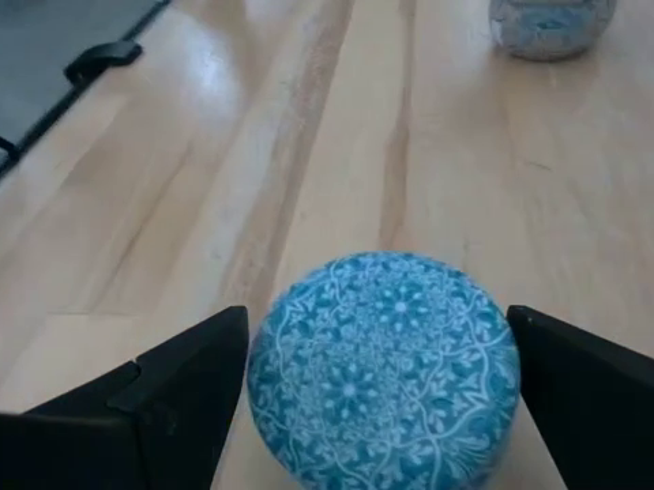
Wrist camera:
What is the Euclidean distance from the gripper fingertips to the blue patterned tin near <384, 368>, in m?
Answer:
About 0.016 m.
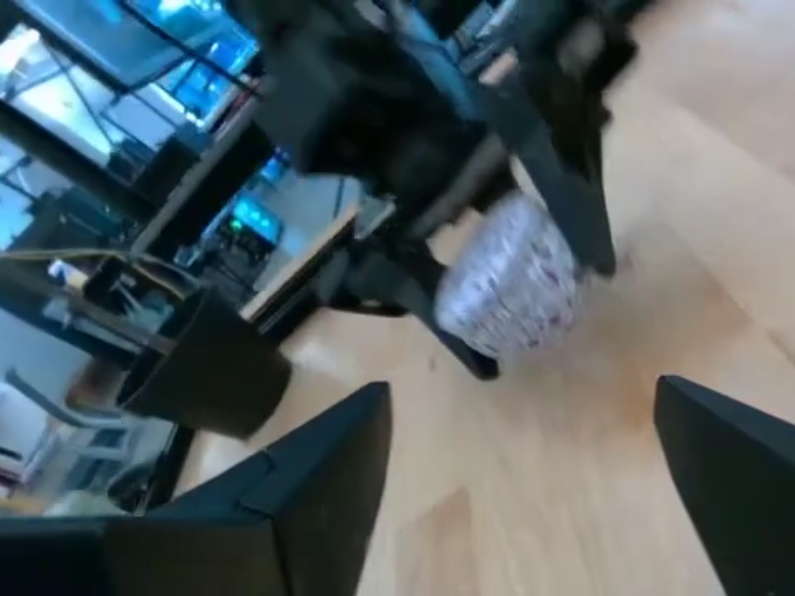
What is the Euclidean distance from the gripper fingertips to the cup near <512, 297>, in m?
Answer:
About 0.100 m.
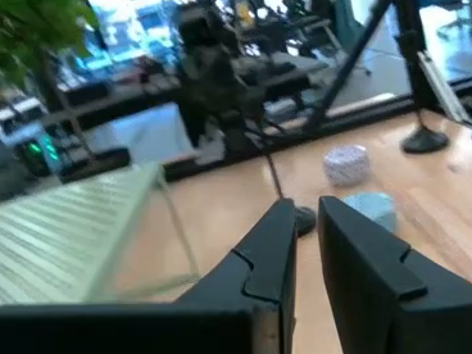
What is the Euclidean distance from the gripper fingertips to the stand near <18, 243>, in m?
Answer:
About 0.301 m.
